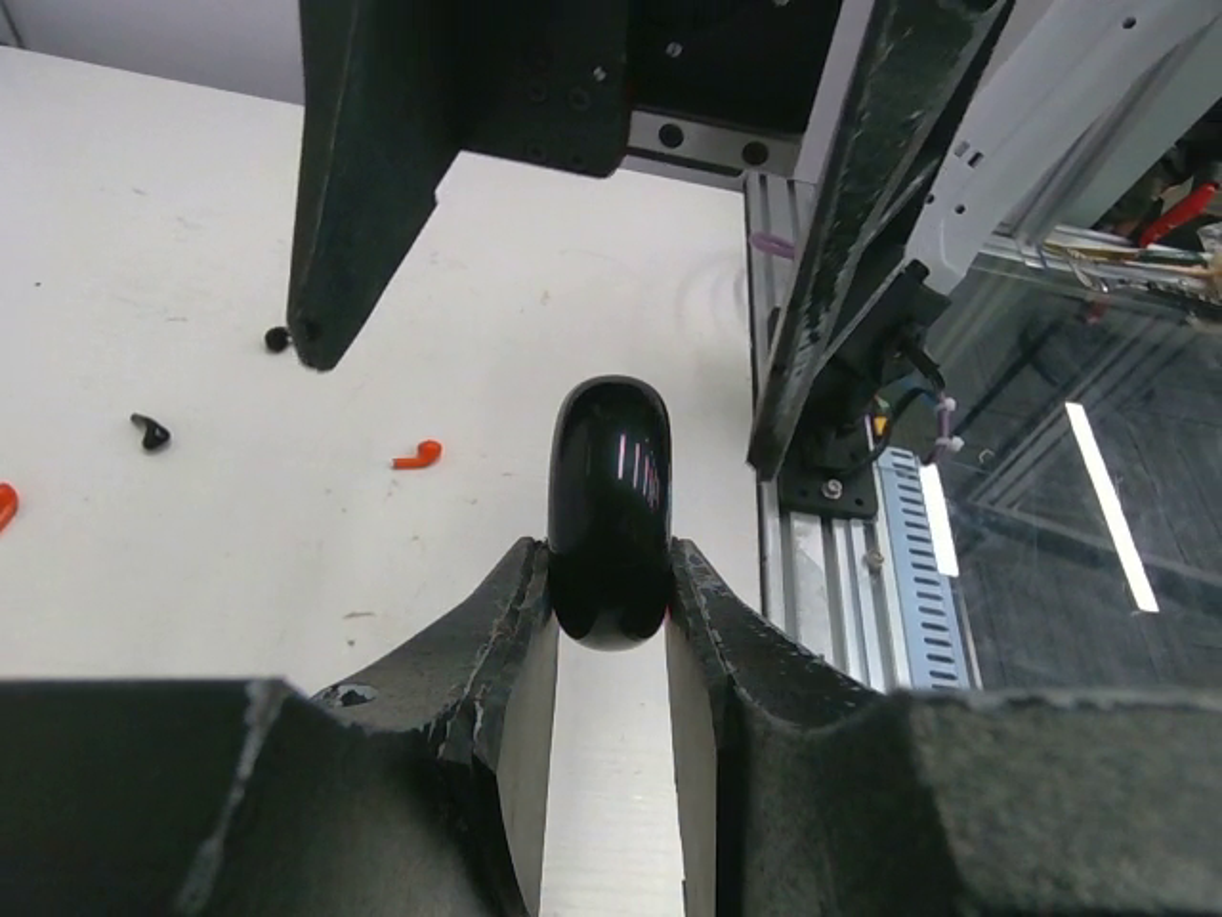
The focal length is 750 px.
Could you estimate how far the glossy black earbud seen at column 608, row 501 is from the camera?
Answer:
About 11.9 cm.
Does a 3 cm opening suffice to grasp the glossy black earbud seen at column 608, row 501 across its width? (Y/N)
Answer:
Y
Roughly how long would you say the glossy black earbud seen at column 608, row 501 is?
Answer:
I'd guess 4.7 cm.
